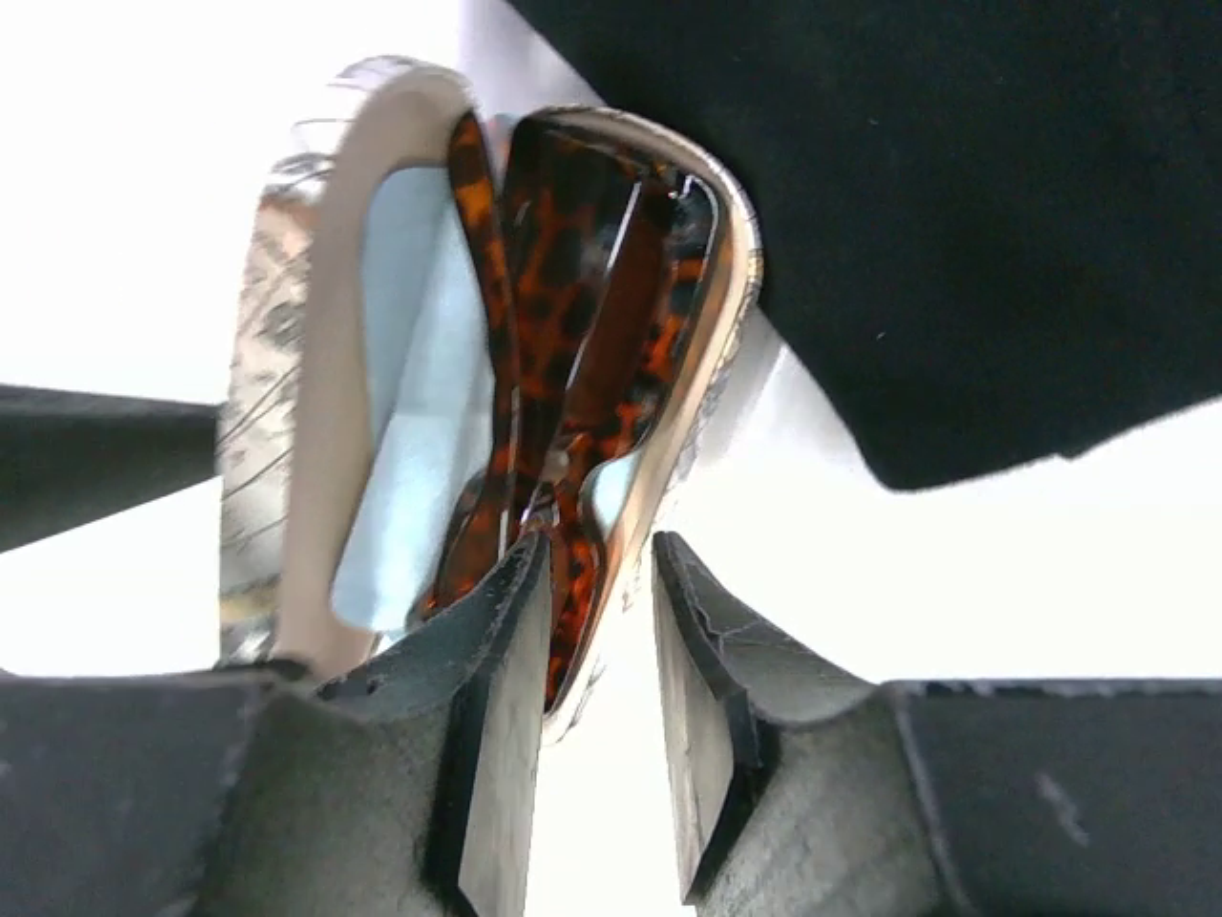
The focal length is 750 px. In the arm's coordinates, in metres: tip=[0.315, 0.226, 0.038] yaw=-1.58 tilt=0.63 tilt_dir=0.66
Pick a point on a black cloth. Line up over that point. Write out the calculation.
Black cloth: pixel (982, 180)
Going straight down, the gripper lands at: (616, 529)
Error right in the picture ≈ 0.057 m
Error up in the picture ≈ 0.070 m
Picture right, in the arm's axes = (cos(yaw), sin(yaw)) = (cos(-1.58), sin(-1.58)) = (-0.009, -1.000)
Picture up, in the arm's axes = (-sin(yaw), cos(yaw)) = (1.000, -0.009)
Move = error right × picture right + error up × picture up = 0.057 × (-0.009, -1.000) + 0.070 × (1.000, -0.009) = (0.069, -0.058) m
New position = tip + move = (0.315, 0.226) + (0.069, -0.058) = (0.384, 0.168) m
Distance to move = √(0.069² + (-0.058)²) = 0.090 m
Already lined up (within 0.02 m)? 0.090 ≥ 0.02, so no
